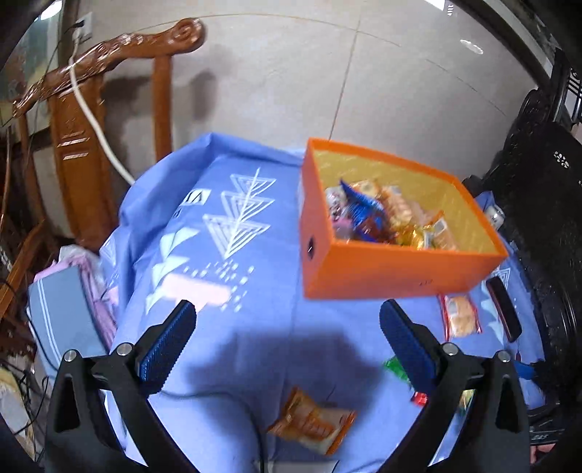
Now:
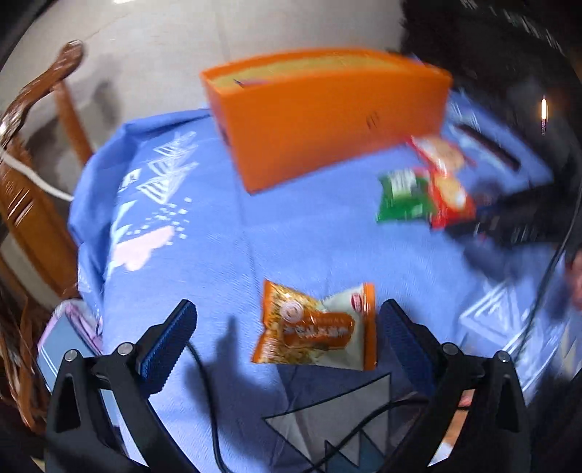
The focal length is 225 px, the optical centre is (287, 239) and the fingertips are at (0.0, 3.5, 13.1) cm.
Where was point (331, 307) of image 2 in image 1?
[326, 417]
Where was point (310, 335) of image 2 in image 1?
[306, 427]
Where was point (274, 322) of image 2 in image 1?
[289, 415]
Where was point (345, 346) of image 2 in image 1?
[321, 440]
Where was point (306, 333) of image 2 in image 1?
[304, 425]
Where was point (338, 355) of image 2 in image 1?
[315, 443]
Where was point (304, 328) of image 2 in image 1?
[304, 423]
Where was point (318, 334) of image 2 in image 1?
[311, 429]
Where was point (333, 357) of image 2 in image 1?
[312, 443]
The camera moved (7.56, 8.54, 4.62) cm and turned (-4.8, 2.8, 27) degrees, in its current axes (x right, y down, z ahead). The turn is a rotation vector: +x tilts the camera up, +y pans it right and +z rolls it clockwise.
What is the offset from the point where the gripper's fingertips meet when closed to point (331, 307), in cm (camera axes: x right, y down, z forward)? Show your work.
Same point in image 1: (326, 417)
Lens distortion: too large to triangulate
Depth ≈ 14.0 cm
Right of the camera ≈ 2.8 cm
Down from the camera ≈ 4.4 cm
Offset = (right, down, depth) - fingertips = (2.8, 4.4, 14.0) - (0.0, 3.5, 13.1) = (2.8, 0.9, 0.9) cm
Between the fingers? maybe
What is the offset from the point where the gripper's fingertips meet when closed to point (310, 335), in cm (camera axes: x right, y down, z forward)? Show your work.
Same point in image 1: (306, 427)
Lens distortion: too large to triangulate
Depth ≈ 13.0 cm
Right of the camera ≈ 1.4 cm
Down from the camera ≈ 5.9 cm
Offset = (right, down, depth) - fingertips = (1.4, 5.9, 13.0) - (0.0, 3.5, 13.1) = (1.4, 2.4, -0.1) cm
Between the fingers? no
